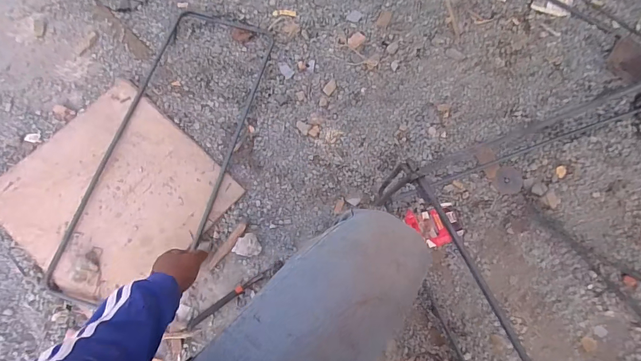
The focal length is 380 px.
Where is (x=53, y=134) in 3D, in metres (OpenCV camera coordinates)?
(-0.611, -0.104, 0.860)

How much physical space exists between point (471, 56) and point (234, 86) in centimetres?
58.2

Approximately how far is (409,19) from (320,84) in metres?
0.288

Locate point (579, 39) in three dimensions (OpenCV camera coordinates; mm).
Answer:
(638, -348, 927)

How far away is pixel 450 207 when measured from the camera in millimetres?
834

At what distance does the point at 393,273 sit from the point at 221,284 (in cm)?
46.5

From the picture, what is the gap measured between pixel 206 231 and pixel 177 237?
6.0 centimetres

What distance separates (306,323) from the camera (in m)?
0.416

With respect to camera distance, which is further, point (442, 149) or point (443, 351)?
point (442, 149)

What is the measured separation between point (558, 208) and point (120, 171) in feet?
3.169

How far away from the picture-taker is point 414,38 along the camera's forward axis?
0.934 metres

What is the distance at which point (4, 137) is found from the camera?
0.862 m

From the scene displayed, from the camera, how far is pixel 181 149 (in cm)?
84.6

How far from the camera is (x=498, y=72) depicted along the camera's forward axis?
0.915 metres

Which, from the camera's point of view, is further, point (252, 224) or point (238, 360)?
point (252, 224)

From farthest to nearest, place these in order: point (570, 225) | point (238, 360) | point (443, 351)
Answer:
point (570, 225) → point (443, 351) → point (238, 360)

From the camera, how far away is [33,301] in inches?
29.99

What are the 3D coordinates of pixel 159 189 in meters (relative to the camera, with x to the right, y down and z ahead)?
(-0.350, 0.019, 0.820)

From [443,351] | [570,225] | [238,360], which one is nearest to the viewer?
[238,360]

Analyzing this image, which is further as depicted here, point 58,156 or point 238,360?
point 58,156

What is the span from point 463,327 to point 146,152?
0.778 meters

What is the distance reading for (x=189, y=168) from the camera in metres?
0.832

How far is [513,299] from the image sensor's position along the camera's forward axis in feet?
2.584
